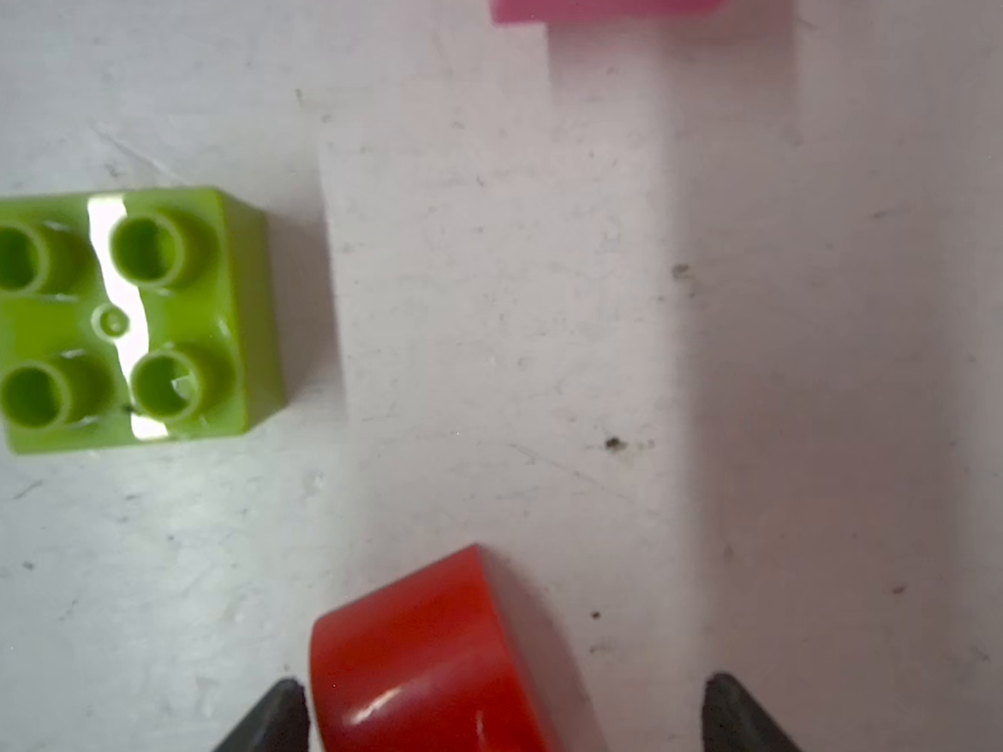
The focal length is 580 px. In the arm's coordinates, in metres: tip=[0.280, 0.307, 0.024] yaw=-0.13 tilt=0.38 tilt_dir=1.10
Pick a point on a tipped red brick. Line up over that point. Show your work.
Tipped red brick: pixel (445, 696)
Going straight down, the gripper lands at: (516, 709)
Error right in the image ~ -0.012 m
Error up in the image ~ 0.007 m
Image right, in the arm's axes = (cos(yaw), sin(yaw)) = (cos(-0.13), sin(-0.13)) = (0.992, -0.130)
Image up, in the arm's axes = (-sin(yaw), cos(yaw)) = (0.130, 0.992)
Move = error right * image right + error up * image up = -0.012 * (0.992, -0.130) + 0.007 * (0.130, 0.992) = (-0.011, 0.009) m
New position = tip + move = (0.280, 0.307) + (-0.011, 0.009) = (0.269, 0.316) m
Distance to move = sqrt((-0.011)**2 + 0.009**2) = 0.014 m
Lined up already (within 0.02 m)? 0.014 < 0.02, so yes
